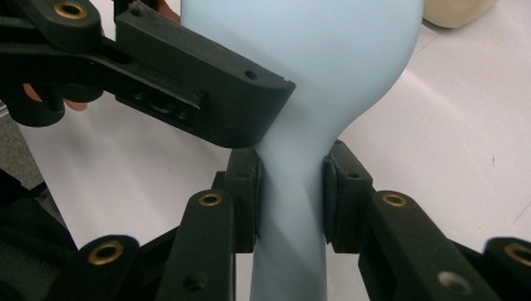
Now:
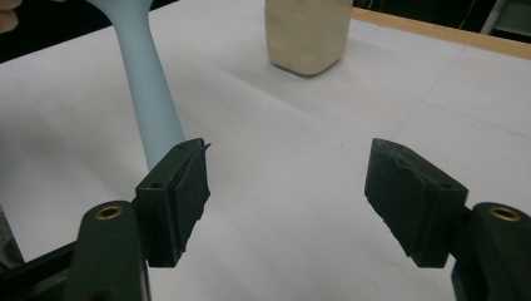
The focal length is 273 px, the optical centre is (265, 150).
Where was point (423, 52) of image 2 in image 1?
out of view
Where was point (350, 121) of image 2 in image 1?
[502, 118]
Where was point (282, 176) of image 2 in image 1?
[408, 195]
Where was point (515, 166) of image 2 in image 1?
out of view
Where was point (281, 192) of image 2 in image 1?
hidden
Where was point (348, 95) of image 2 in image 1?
[501, 72]
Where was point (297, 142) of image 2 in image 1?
[427, 142]
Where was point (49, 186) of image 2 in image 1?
[97, 157]
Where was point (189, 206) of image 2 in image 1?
on the gripper
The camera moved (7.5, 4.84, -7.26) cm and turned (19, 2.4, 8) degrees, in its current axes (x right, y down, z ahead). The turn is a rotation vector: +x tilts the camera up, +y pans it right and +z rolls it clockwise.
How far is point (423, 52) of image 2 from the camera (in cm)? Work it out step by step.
In image 1: out of view, so can't triangulate
Estimated depth ≈ 35.2 cm
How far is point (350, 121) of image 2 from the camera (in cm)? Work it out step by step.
In image 1: (502, 118)
Lens distortion: small
With the camera's turn undone = (502, 118) rotated by (-19, -2.4, -8) degrees = (482, 178)
Parallax in x = 482 − 350 = 132 px
Pixels from centre = 482 − 265 = 217 px
Depth = (focal length × move right − pixels from centre × move ahead) / parallax = (273 × 7.5 − 217 × (-7.26)) / 132 = (2047.5 − (-1575.42)) / 132 = 3622.92 / 132 = 27.4 cm
